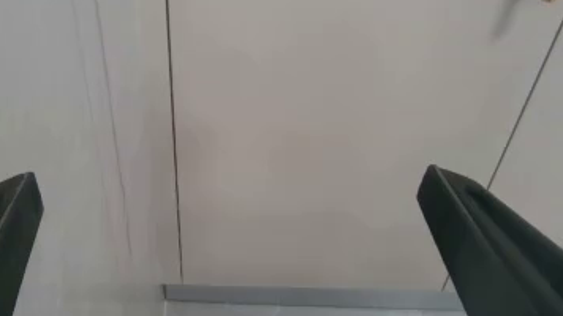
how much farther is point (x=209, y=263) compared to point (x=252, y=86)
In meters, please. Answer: Roughly 0.15 m farther from the camera.
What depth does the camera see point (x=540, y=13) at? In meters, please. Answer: Estimated at 0.57 m.
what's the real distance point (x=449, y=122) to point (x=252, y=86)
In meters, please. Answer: 0.23 m
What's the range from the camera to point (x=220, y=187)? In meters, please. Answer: Estimated at 0.65 m.
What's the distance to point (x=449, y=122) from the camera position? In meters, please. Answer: 0.64 m.
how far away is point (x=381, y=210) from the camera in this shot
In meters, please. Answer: About 0.71 m from the camera.
